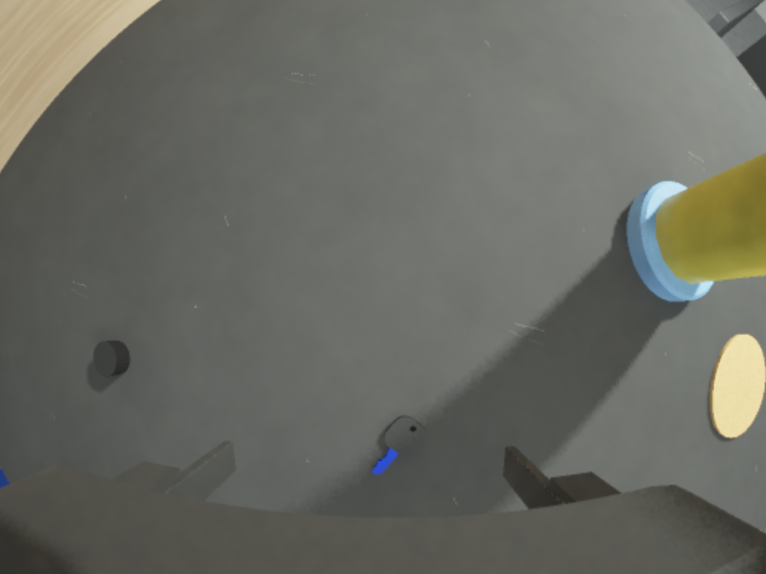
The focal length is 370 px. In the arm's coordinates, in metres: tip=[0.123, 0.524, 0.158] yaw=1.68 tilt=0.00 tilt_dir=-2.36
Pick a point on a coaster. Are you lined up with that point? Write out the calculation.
Coaster: at (736, 385)
Going straight down, the gripper lands at: (375, 410)
Error right in the picture ≈ 0.315 m
Error up in the picture ≈ 0.000 m
Picture right, in the arm's axes = (cos(yaw), sin(yaw)) = (cos(1.68), sin(1.68)) = (-0.109, 0.994)
Picture up, in the arm's axes = (-sin(yaw), cos(yaw)) = (-0.994, -0.109)
Move = error right × picture right + error up × picture up = 0.315 × (-0.109, 0.994) + 0.000 × (-0.994, -0.109) = (-0.034, 0.313) m
New position = tip + move = (0.123, 0.524) + (-0.034, 0.313) = (0.089, 0.837) m
Distance to move = √((-0.034)² + 0.313²) = 0.315 m
Lined up (within 0.02 m)? 0.315 ≥ 0.02, so no
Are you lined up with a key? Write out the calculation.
Key: at (402, 440)
Going straight down, the gripper lands at: (375, 410)
Error right in the picture ≈ 0.017 m
Error up in the picture ≈ -0.019 m
Picture right, in the arm's axes = (cos(yaw), sin(yaw)) = (cos(1.68), sin(1.68)) = (-0.109, 0.994)
Picture up, in the arm's axes = (-sin(yaw), cos(yaw)) = (-0.994, -0.109)
Move = error right × picture right + error up × picture up = 0.017 × (-0.109, 0.994) + (-0.019) × (-0.994, -0.109) = (0.017, 0.019) m
New position = tip + move = (0.123, 0.524) + (0.017, 0.019) = (0.140, 0.543) m
Distance to move = √(0.017² + 0.019²) = 0.025 m
Lined up (within 0.02 m)? 0.025 ≥ 0.02, so no
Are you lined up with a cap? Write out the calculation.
Cap: at (110, 357)
Going straight down, the gripper lands at: (375, 410)
Error right in the picture ≈ -0.184 m
Error up in the picture ≈ 0.027 m
Picture right, in the arm's axes = (cos(yaw), sin(yaw)) = (cos(1.68), sin(1.68)) = (-0.109, 0.994)
Picture up, in the arm's axes = (-sin(yaw), cos(yaw)) = (-0.994, -0.109)
Move = error right × picture right + error up × picture up = -0.184 × (-0.109, 0.994) + 0.027 × (-0.994, -0.109) = (-0.007, -0.186) m
New position = tip + move = (0.123, 0.524) + (-0.007, -0.186) = (0.116, 0.338) m
Distance to move = √((-0.007)² + (-0.186)²) = 0.186 m
Lined up (within 0.02 m)? 0.186 ≥ 0.02, so no
